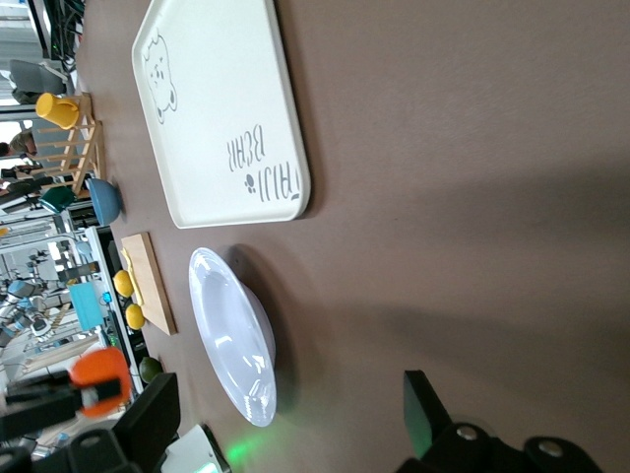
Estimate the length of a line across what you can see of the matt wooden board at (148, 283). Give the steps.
Real span ~ 23.7 cm
Opposite edges: (134, 234), (162, 330)
Apparent span = sqrt((162 - 134)**2 + (330 - 234)**2) = 100 px
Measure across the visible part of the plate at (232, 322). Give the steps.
Real span ~ 20.1 cm
Opposite edges: (208, 249), (266, 425)
Apparent span = sqrt((266 - 208)**2 + (425 - 249)**2) = 185 px
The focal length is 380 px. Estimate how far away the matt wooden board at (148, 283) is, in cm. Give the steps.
Distance = focal length * real span / apparent span = 380 * 23.7 / 100 = 90.1 cm
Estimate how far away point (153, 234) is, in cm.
80.2
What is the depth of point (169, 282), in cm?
78.4
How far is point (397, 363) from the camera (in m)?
0.265
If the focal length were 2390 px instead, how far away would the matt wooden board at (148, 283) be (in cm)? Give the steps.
Distance = focal length * real span / apparent span = 2390 * 23.7 / 100 = 566.4 cm
